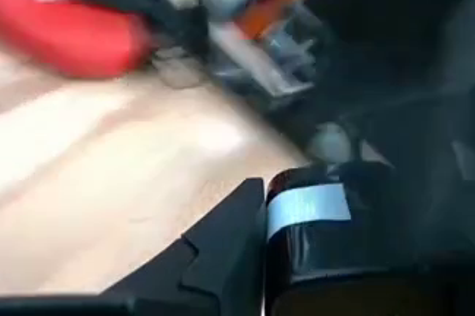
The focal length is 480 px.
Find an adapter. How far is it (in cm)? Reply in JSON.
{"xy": [355, 306], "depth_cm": 7.5}
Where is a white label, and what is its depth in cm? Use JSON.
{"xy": [310, 204], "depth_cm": 9.0}
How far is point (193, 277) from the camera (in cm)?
6.3
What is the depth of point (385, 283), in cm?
7.4
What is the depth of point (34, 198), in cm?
24.0
